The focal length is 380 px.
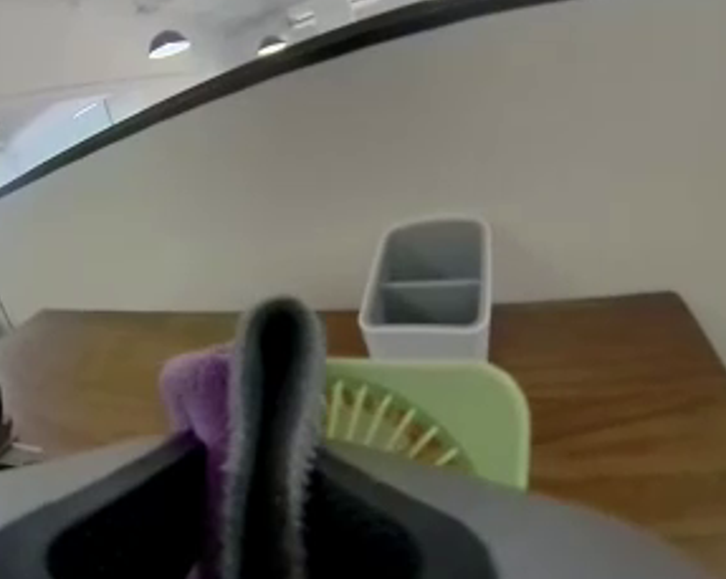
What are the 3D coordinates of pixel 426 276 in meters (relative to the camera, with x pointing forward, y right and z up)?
(0.369, 0.060, 0.011)

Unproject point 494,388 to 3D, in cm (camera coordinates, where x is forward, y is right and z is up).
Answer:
(12.7, 4.3, -3.2)

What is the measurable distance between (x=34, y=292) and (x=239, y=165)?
0.615 meters

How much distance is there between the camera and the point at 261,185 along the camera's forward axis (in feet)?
1.214

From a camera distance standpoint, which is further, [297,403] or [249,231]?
[249,231]

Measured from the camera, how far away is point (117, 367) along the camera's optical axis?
0.388 meters

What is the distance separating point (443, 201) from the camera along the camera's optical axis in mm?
340

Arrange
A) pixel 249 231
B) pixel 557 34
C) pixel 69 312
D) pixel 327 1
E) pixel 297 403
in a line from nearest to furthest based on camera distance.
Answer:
pixel 297 403 < pixel 557 34 < pixel 249 231 < pixel 69 312 < pixel 327 1

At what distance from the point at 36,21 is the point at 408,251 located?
17.103 feet

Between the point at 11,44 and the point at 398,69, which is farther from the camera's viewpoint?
the point at 11,44

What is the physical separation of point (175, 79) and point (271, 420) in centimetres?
593.4

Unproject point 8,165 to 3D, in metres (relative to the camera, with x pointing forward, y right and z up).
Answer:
(3.757, -5.042, 1.748)

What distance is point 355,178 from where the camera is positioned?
34.6cm

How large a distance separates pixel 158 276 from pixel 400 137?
0.369 m

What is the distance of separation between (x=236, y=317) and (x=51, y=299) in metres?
0.469

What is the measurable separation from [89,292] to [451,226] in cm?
57.5

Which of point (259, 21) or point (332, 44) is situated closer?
point (332, 44)

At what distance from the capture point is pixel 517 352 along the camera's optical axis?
0.314 metres

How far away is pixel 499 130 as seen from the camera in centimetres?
30.0

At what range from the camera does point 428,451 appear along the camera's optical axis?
0.125 meters

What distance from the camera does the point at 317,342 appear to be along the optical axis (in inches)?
3.86

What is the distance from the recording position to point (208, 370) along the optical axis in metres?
0.094

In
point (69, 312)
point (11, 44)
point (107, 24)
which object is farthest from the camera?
point (107, 24)
